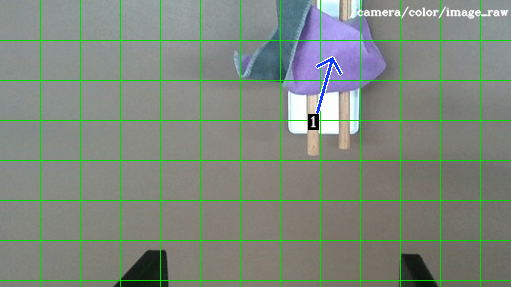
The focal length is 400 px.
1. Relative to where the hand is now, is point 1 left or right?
Right.
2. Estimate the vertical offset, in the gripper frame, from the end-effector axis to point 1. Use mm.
114 mm up.
